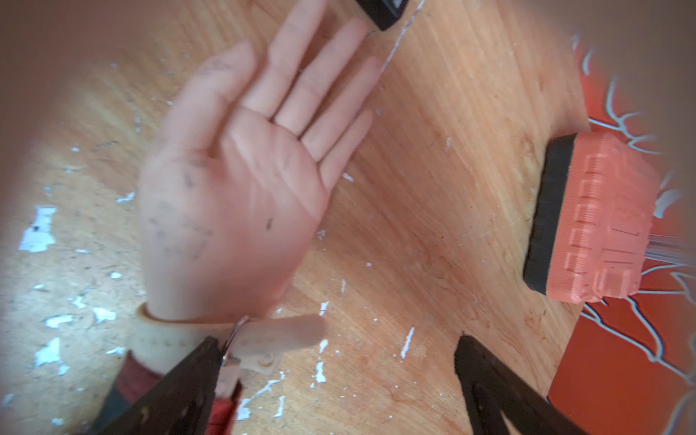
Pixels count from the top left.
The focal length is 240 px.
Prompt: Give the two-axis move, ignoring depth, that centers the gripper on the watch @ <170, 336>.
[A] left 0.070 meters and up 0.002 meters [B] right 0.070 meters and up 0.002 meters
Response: [A] left 0.070 meters and up 0.002 meters

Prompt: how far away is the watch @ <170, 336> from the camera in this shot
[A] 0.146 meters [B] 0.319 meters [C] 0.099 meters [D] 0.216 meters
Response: [C] 0.099 meters

